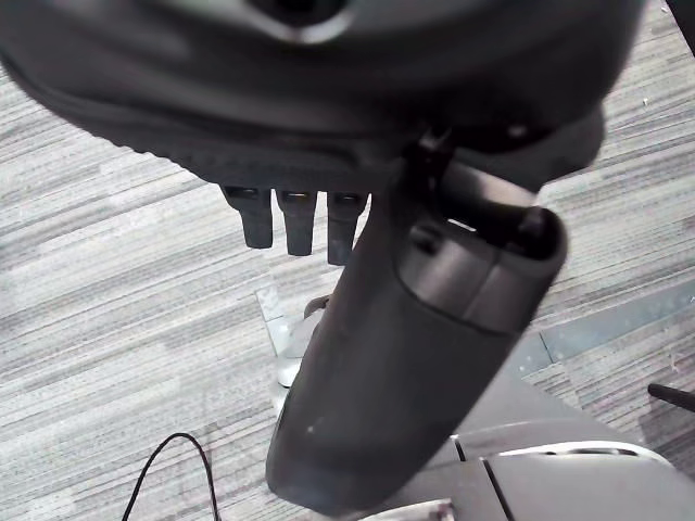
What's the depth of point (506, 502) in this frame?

Roughly 5.0 in from the viewpoint.

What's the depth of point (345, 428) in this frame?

Roughly 3.3 in from the viewpoint.

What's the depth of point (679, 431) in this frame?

Roughly 23.5 in from the viewpoint.

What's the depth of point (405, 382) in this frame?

Roughly 2.8 in from the viewpoint.

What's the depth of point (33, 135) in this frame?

Roughly 23.9 in from the viewpoint.

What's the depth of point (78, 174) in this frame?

Roughly 23.7 in from the viewpoint.

